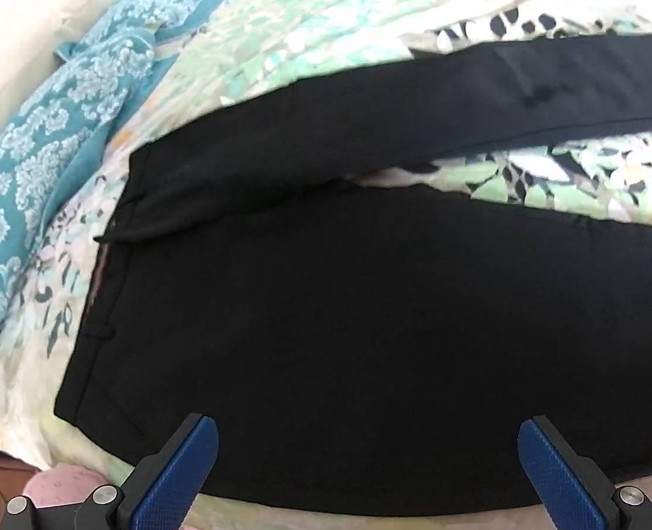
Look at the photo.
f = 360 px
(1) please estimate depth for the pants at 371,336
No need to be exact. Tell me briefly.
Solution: About 9 inches from the camera.
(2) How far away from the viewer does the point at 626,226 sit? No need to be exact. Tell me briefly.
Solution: About 8 inches.
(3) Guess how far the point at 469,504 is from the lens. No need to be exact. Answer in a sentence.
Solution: The camera is 6 inches from the point at 469,504.
